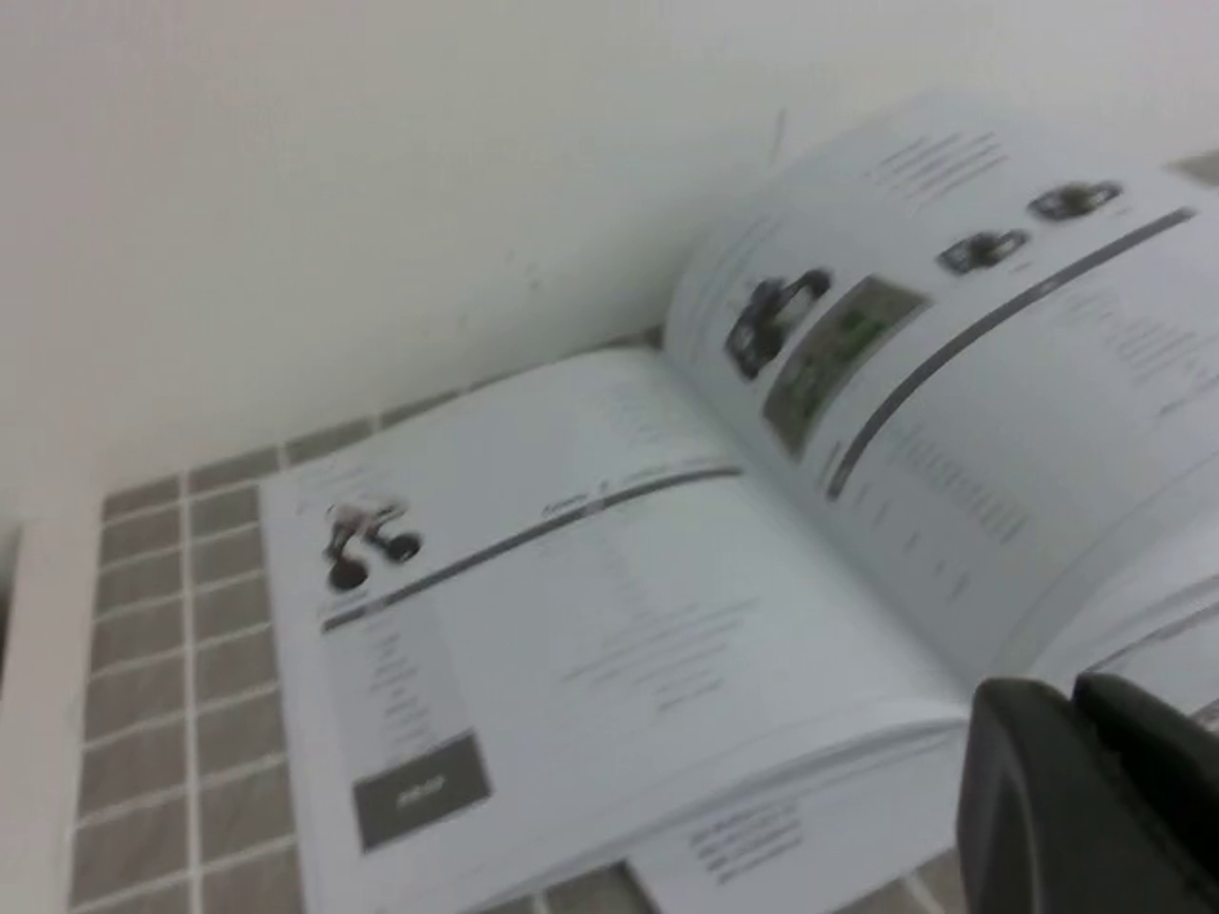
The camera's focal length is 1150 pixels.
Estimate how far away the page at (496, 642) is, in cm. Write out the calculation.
Actual size ≈ 20.4 cm
Endpoints: (289, 720), (802, 527)
Size in the image = √((802 − 289)² + (720 − 527)²) = 548 px
Depth = focal length × actual size ÷ size in the image = 1150 × 20.4 ÷ 548 = 42.8 cm
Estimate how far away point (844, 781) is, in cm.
35.2
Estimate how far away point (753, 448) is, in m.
0.493
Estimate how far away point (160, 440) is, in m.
0.559
